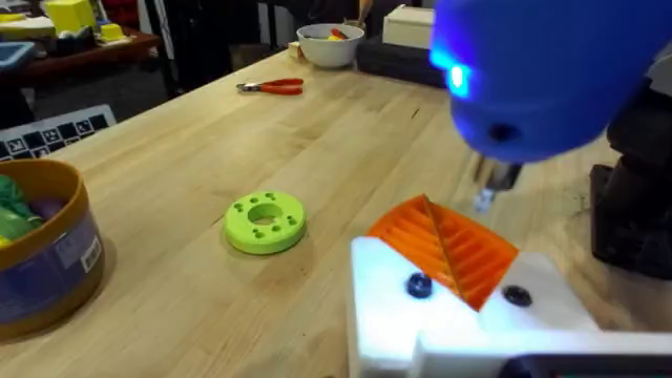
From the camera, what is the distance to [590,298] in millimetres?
357

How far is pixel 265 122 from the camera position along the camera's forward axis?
652mm

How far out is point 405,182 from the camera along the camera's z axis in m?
0.508

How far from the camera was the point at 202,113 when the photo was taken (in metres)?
0.678

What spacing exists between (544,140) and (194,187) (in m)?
0.473

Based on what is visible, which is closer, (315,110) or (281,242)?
(281,242)

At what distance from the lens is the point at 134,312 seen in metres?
0.340

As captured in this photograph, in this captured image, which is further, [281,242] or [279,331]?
[281,242]

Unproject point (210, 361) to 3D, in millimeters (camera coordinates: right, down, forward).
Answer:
(-97, 134, 303)

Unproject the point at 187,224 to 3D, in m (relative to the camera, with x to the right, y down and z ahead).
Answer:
(-0.167, 0.036, 0.437)

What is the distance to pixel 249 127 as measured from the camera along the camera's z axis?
25.09 inches

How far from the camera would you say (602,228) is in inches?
16.45

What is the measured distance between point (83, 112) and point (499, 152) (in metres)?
1.643

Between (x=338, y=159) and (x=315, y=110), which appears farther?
(x=315, y=110)

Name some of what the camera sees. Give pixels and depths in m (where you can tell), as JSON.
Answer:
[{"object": "bucket", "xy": [37, 252], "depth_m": 0.285}, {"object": "white holder", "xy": [462, 316]}, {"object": "white bowl", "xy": [331, 45], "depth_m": 0.811}, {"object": "light green round disc", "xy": [265, 223], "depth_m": 0.434}, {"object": "dark screw", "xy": [419, 284]}, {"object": "screwdriver", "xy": [536, 74], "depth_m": 0.068}]

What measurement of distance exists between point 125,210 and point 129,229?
40 millimetres

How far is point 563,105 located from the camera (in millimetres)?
71

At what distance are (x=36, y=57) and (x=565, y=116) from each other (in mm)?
1615
